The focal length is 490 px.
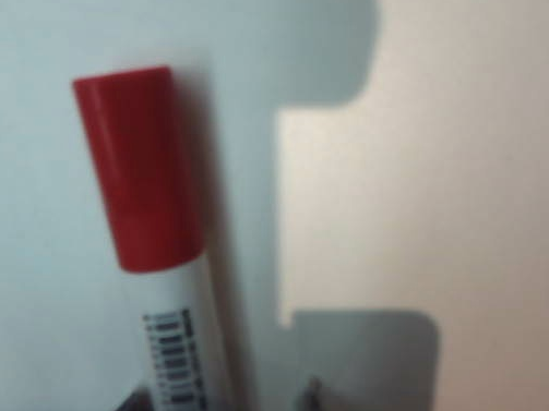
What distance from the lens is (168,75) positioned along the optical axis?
2.93 inches

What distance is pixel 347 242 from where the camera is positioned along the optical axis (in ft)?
0.305

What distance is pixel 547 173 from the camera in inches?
3.55

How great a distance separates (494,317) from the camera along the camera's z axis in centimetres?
9.8

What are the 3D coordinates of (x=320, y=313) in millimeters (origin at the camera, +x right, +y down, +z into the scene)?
(9, 21, 97)

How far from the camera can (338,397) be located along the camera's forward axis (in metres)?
0.102

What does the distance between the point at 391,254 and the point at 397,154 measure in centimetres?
1.9

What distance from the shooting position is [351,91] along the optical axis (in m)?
0.085

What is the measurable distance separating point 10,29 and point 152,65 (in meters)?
0.023

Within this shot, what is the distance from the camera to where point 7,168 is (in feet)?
0.288

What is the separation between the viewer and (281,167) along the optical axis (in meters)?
0.089

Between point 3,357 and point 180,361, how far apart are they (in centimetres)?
4.2

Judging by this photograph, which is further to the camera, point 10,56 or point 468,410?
point 468,410

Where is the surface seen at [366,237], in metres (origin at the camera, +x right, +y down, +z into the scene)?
(0.017, 0.006, 0.093)

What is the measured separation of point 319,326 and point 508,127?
50 mm

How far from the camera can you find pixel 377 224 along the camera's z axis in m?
0.092

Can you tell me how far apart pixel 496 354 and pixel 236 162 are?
0.065 meters

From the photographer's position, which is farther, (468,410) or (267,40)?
(468,410)

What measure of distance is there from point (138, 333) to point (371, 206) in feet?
0.153

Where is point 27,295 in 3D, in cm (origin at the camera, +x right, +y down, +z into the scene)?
(-4.7, 1.7, 9.5)
